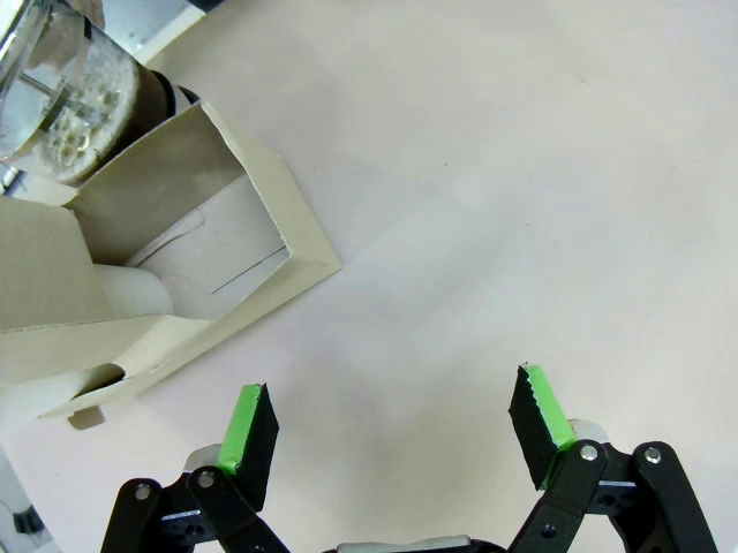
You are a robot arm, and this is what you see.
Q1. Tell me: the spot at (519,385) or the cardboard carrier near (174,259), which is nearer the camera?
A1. The spot at (519,385)

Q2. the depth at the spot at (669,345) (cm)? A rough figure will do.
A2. 21 centimetres

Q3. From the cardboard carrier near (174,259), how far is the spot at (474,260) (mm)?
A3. 194 millimetres

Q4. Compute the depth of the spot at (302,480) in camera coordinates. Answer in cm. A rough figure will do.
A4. 24 centimetres

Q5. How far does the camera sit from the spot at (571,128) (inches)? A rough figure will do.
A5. 9 inches

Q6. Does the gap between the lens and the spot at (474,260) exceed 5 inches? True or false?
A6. True

